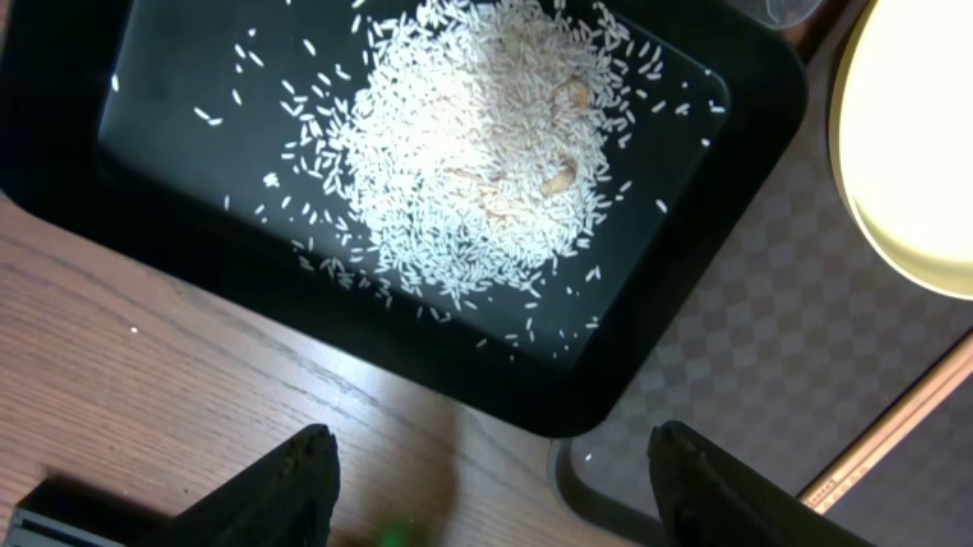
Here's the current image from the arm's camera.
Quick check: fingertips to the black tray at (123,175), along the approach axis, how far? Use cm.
15.1
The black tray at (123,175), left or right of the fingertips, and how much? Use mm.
left 168
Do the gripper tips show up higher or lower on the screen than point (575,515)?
higher
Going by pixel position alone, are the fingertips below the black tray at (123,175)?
yes
